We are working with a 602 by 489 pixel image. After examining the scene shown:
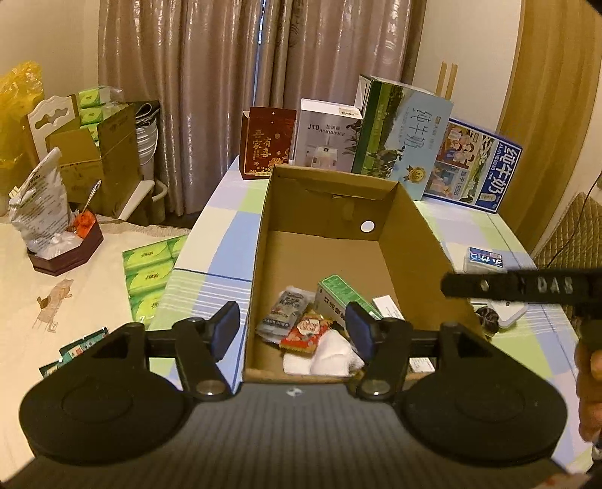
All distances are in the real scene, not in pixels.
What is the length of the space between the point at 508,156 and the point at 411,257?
536mm

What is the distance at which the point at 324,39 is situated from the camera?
3.849ft

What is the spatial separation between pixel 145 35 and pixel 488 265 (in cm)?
183.6

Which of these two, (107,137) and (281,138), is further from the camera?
(107,137)

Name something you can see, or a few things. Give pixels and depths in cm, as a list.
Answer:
- cardboard box (414, 241): 37.3 cm
- grey sachet (284, 314): 32.8 cm
- white cloth (327, 357): 26.9 cm

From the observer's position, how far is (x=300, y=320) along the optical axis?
33.0 cm

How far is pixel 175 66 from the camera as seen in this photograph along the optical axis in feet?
3.941

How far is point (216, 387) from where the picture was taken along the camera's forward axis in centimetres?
6.0

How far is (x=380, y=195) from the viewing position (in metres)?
0.447

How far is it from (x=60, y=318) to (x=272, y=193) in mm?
671

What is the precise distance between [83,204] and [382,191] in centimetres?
102.4

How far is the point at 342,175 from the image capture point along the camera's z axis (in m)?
0.430

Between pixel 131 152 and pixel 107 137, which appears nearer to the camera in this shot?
pixel 107 137

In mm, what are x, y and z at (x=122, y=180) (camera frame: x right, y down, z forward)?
(-729, -248, 1022)

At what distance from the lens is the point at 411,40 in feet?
3.700

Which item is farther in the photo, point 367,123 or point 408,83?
point 408,83

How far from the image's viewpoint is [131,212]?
104.8 cm

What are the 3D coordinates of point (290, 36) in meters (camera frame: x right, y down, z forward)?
(-0.016, -1.032, 1.164)
